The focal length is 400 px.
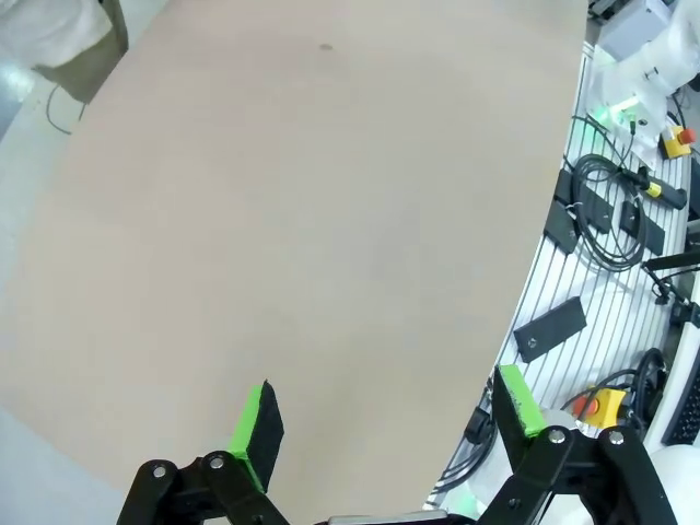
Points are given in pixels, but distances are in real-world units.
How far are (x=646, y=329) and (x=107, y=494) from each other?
1643 millimetres

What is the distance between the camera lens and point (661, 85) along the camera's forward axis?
21.50 inches

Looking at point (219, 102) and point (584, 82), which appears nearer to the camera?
point (219, 102)

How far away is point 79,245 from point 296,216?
0.858 feet

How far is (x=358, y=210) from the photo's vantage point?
17.34 inches

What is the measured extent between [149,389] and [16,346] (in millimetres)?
196

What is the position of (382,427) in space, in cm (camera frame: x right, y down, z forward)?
(4.0, 18.2, 42.3)

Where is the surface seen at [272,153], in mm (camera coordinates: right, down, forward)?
(-84, -128, 432)

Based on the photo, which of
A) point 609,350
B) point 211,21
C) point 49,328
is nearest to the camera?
point 49,328

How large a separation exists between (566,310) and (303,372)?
1.577 feet

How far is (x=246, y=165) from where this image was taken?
1.397ft

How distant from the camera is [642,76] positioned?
56.3cm

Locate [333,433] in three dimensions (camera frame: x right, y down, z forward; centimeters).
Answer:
(-1.6, 18.6, 41.4)

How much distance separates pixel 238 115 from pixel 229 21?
151mm

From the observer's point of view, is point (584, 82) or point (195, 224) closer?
point (195, 224)

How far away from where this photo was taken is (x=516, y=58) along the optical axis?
1.646ft

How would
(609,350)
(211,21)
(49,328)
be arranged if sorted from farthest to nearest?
(609,350), (211,21), (49,328)

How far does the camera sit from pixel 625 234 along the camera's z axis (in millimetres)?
676

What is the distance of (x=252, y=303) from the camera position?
41.3cm

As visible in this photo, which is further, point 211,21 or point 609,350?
point 609,350

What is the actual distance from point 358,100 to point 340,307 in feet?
0.818

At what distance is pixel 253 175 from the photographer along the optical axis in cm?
42.6

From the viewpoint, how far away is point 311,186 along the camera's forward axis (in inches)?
17.12
